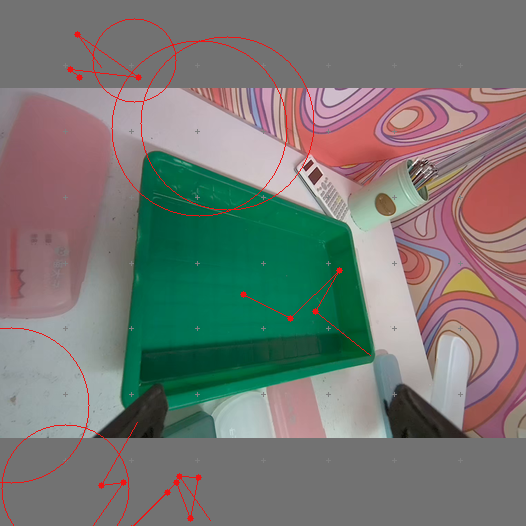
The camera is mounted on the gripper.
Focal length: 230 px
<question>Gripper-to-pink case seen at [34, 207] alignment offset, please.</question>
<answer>23 centimetres left / 4 centimetres up</answer>
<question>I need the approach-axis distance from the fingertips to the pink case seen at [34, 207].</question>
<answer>About 16 centimetres</answer>
